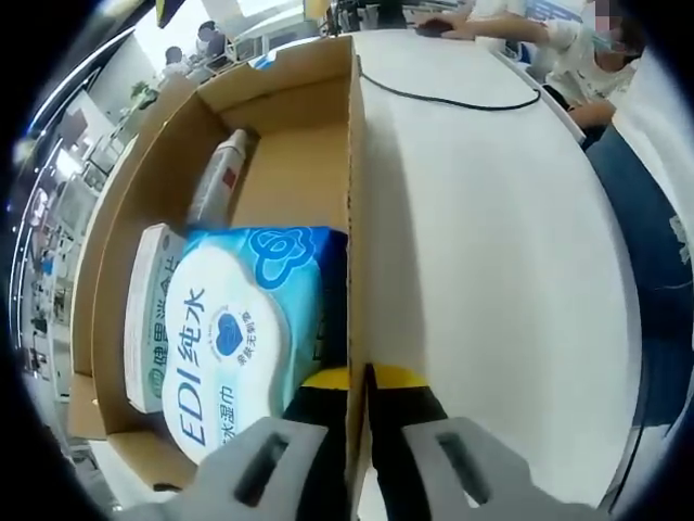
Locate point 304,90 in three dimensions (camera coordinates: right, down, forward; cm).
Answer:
(-4.8, -15.0, 15.1)

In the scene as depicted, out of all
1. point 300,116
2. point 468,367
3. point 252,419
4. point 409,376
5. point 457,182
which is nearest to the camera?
point 252,419

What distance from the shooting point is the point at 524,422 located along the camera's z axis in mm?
93

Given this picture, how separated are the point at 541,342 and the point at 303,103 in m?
0.266

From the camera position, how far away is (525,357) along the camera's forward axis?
109 mm

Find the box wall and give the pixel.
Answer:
[354,216]

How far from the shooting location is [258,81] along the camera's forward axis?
134 millimetres

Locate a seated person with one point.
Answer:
[564,49]

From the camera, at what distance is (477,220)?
0.143 m

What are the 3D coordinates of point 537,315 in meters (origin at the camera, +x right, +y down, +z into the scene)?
(0.117, 0.033, 0.116)

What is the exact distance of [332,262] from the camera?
9.8 cm

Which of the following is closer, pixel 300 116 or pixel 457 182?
pixel 457 182

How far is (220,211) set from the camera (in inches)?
6.28

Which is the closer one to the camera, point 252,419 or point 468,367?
point 252,419

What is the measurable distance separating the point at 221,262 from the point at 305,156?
131mm

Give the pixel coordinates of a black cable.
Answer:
[460, 103]

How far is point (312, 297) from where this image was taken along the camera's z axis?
0.087m

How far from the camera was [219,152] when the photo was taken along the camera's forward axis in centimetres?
16.1

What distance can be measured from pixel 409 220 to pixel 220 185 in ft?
0.501
